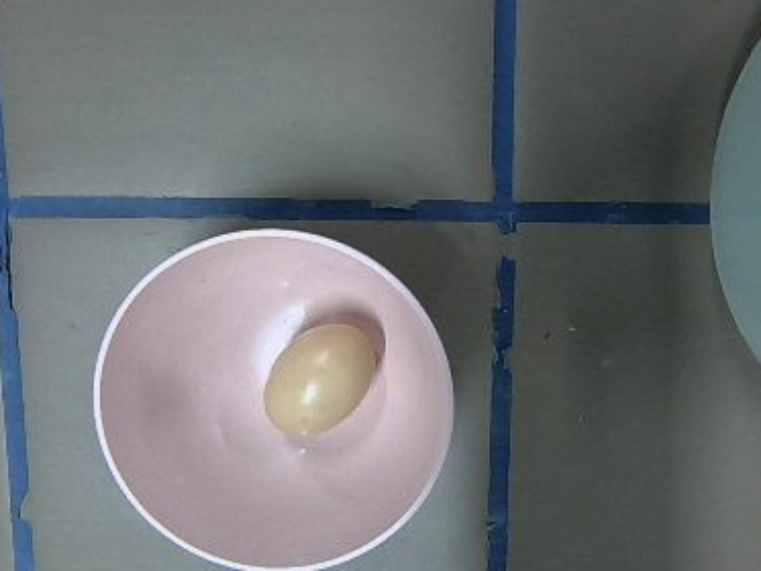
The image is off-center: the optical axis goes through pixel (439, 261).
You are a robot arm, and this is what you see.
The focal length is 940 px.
Write the position of the egg relative to the camera as x, y, z, in millimetres, using the axes x right, y down, z forward.
(-53, 53, 419)

